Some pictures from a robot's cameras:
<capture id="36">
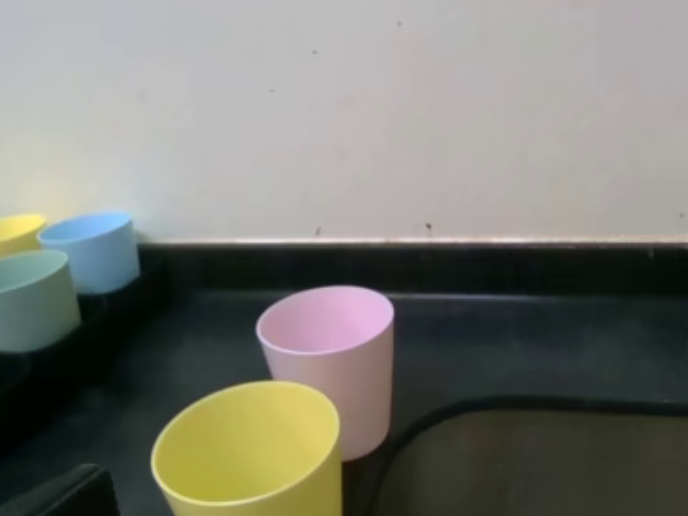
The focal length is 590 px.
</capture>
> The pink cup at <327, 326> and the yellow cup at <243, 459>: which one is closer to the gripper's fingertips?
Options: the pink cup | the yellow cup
the yellow cup
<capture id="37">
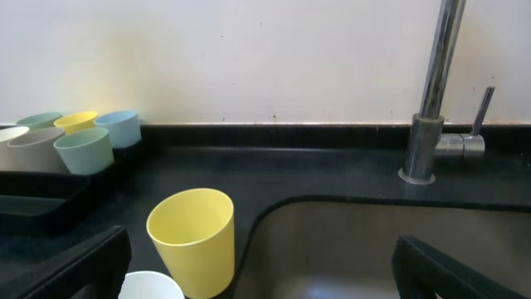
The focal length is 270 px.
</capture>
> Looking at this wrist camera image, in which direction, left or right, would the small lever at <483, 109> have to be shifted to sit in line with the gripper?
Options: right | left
left
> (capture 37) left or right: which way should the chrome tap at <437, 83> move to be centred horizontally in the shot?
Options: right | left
left
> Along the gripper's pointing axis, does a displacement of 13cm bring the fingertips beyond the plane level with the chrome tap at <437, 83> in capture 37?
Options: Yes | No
No
